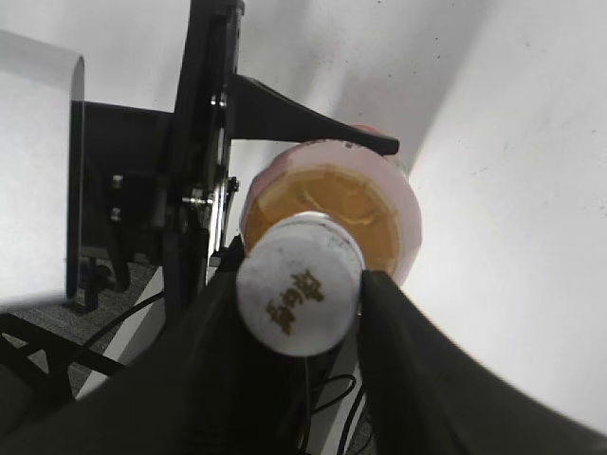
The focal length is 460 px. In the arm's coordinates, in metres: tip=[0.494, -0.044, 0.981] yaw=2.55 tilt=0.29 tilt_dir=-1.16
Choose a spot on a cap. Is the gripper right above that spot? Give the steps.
Cap: at (301, 295)
Where the gripper would land: (301, 307)
Offset right in the picture: about 0.004 m
Offset up in the picture: about 0.011 m
Picture right, in the arm's axes = (cos(yaw), sin(yaw)) = (cos(2.55), sin(2.55)) = (-0.830, 0.558)
Picture up, in the arm's axes = (-sin(yaw), cos(yaw)) = (-0.558, -0.830)
Move = offset right * picture right + offset up * picture up = 0.004 * (-0.830, 0.558) + 0.011 * (-0.558, -0.830) = (-0.009, -0.007) m
New position = tip + move = (0.494, -0.044) + (-0.009, -0.007) = (0.485, -0.051) m
Distance to move = sqrt((-0.009)^2 + (-0.007)^2) = 0.011 m
Lined up (within 0.02 m)? 0.011 < 0.02, so yes
